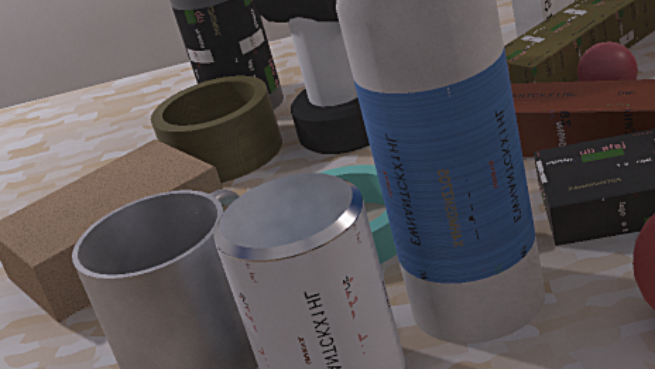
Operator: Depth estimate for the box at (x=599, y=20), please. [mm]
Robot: 766
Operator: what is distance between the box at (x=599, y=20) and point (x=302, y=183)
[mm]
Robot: 374
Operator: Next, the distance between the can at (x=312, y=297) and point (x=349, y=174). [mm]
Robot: 229
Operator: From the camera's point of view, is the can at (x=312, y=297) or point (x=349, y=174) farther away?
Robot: point (x=349, y=174)
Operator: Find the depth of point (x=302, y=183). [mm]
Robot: 494
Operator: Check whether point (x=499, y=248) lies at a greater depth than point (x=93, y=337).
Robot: Nope
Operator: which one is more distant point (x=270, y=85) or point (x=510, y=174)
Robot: point (x=270, y=85)
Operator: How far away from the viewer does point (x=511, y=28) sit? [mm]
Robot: 891
